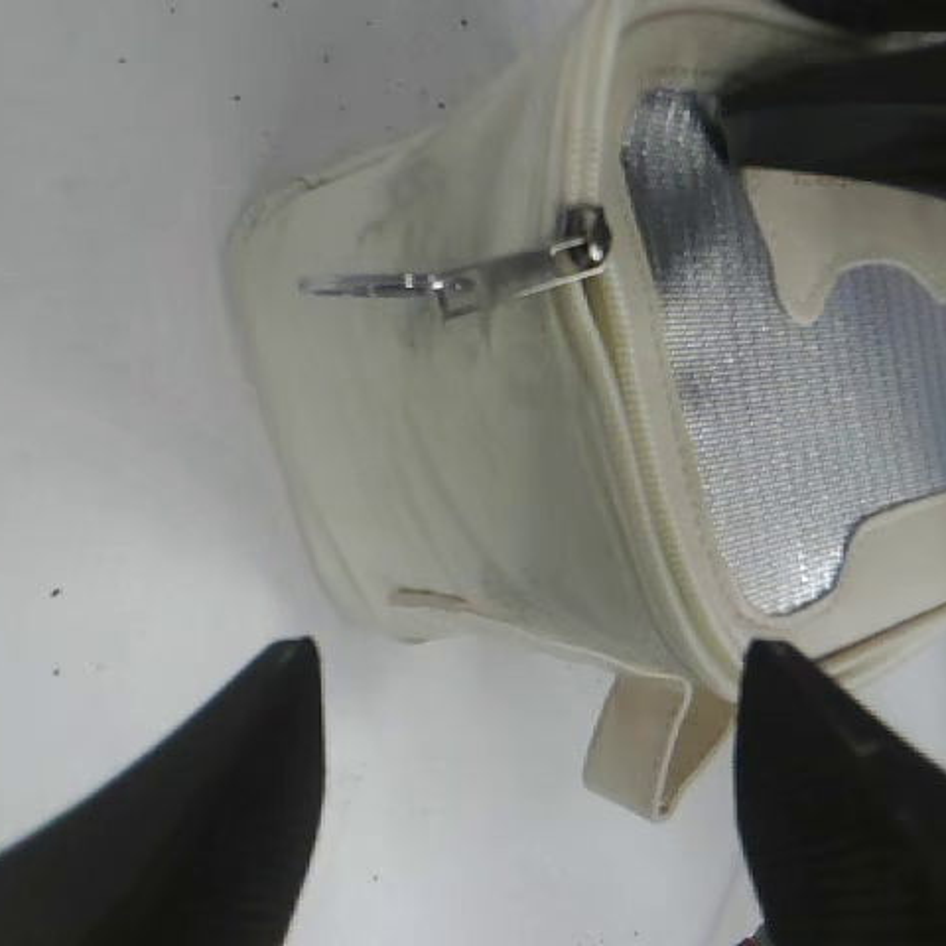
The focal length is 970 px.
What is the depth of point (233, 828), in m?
0.087
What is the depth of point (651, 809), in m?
0.303
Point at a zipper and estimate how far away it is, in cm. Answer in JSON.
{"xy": [466, 290], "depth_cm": 16.6}
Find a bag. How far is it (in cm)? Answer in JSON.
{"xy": [655, 408], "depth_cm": 15.8}
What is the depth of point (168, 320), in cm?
24.8
